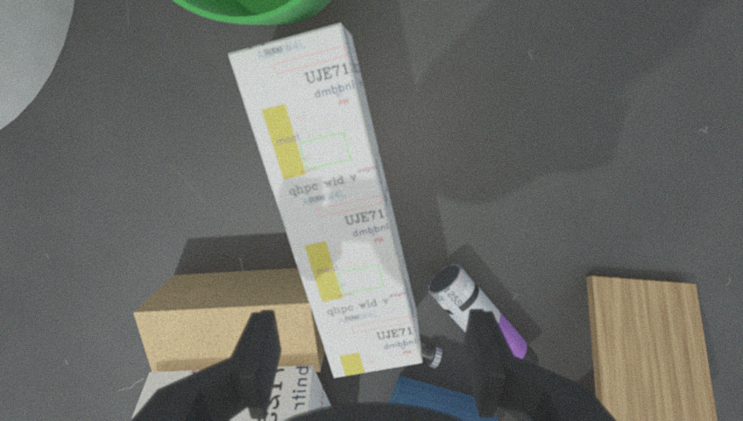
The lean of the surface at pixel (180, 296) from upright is 0°.
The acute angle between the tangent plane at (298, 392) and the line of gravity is 27°.
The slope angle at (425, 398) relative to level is 90°.
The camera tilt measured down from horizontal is 71°.
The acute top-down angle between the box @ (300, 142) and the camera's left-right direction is 76°.
